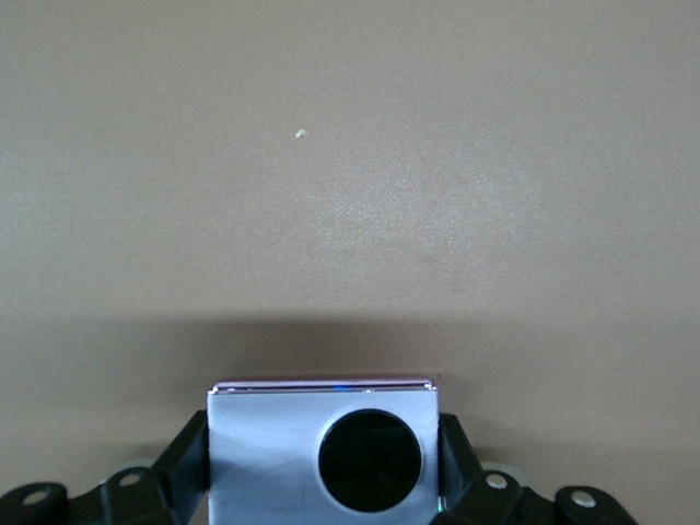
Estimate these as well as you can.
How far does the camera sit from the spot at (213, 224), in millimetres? approximately 149 millimetres
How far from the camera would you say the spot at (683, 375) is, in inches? approximately 5.8 inches
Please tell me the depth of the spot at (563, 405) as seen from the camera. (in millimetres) approximately 147 millimetres
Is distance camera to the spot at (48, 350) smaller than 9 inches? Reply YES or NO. YES
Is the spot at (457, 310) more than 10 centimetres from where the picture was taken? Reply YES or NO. YES
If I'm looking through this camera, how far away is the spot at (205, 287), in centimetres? approximately 14.9 centimetres
